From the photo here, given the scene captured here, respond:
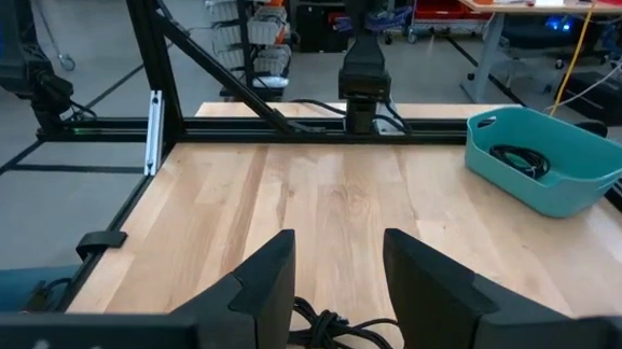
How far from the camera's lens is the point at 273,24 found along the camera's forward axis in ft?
8.532

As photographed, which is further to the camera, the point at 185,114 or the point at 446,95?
the point at 446,95

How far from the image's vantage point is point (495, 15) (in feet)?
7.908

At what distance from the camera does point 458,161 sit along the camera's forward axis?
0.603 m

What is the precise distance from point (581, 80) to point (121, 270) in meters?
3.342

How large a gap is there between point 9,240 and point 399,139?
1870 mm

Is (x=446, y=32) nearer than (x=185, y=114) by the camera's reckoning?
No

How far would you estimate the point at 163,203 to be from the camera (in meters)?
0.515

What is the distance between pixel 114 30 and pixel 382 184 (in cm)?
508.2

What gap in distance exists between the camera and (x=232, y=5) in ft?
8.038

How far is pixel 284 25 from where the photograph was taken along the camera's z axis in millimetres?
2922

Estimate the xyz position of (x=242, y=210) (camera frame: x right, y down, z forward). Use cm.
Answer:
(-10.0, 5.2, 50.0)

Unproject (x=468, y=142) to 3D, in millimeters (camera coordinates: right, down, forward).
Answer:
(254, -51, 566)

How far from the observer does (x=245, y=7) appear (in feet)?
8.000

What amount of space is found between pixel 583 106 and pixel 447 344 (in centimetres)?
321.5

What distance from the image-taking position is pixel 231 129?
670 mm

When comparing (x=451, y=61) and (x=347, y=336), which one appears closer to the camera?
(x=347, y=336)

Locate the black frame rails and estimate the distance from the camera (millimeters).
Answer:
[280,123], 640 millimeters
